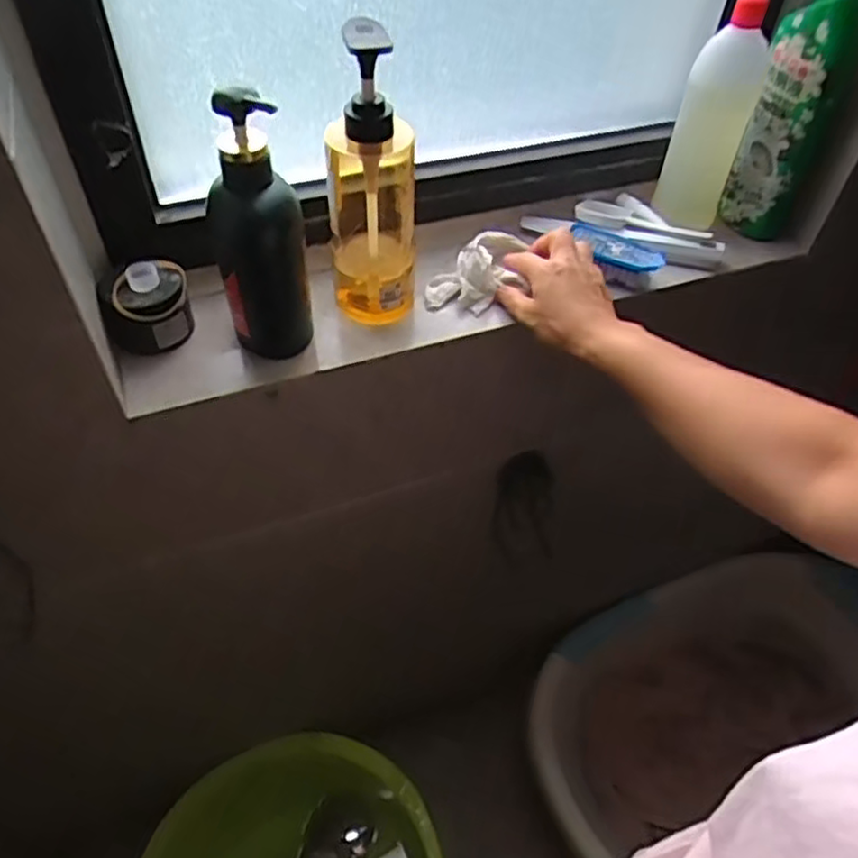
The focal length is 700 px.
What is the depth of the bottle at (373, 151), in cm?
55.1
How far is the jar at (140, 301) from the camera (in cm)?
57.2
